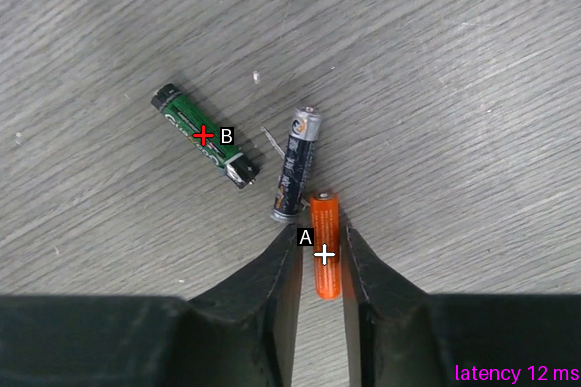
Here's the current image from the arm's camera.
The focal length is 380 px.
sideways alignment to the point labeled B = left 0.04 meters
